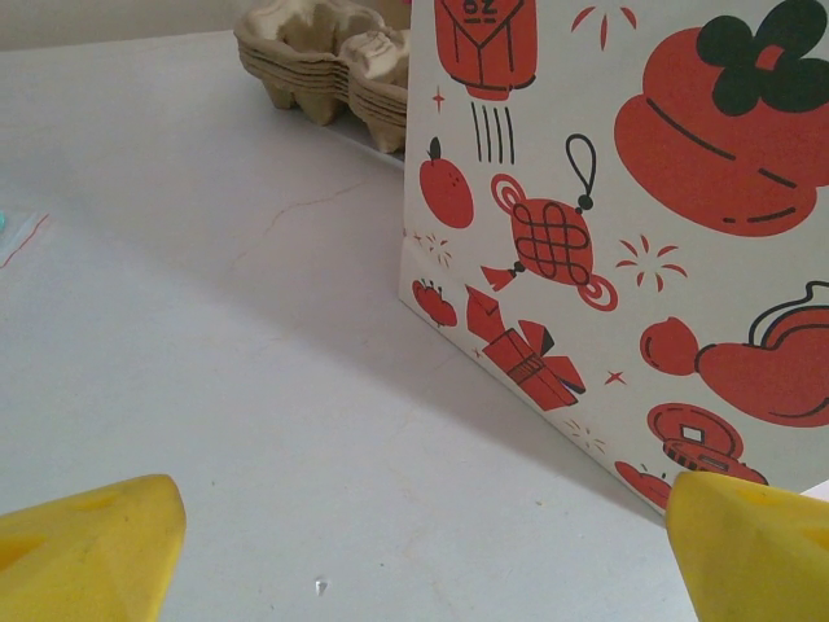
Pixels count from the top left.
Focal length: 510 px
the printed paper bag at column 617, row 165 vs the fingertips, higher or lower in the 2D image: higher
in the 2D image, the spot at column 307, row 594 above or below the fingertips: below
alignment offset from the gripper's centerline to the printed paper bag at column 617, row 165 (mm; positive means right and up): 60, 45
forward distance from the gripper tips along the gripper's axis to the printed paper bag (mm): 91
